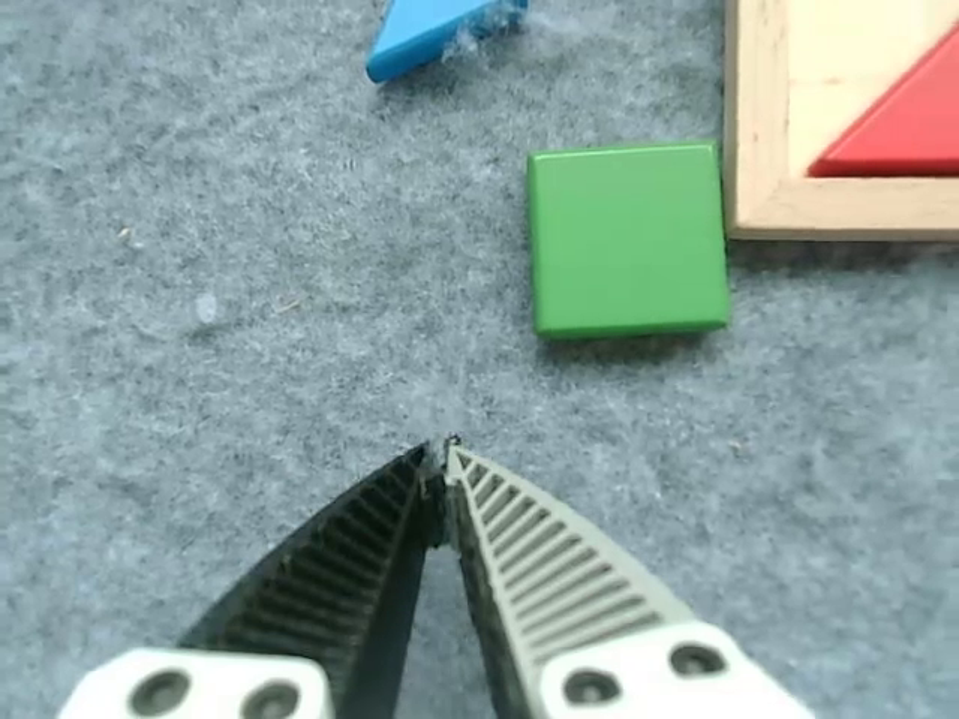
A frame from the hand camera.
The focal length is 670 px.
<question>Which way would you flick the light blue triangle at column 432, row 29, right or left from the camera's view, to widen its gap to the green square at column 630, row 235?</question>
<answer>left</answer>
<question>Sweeping your eyes across the image from left to right, which do you reach first, the light blue triangle at column 432, row 29 or the green square at column 630, row 235?</question>
<answer>the light blue triangle</answer>
<question>In OpenGL-style texture coordinates with v = 0 at the bottom of the image, which has the smaller v, the green square at column 630, row 235 or the light blue triangle at column 432, row 29?</question>
<answer>the green square</answer>
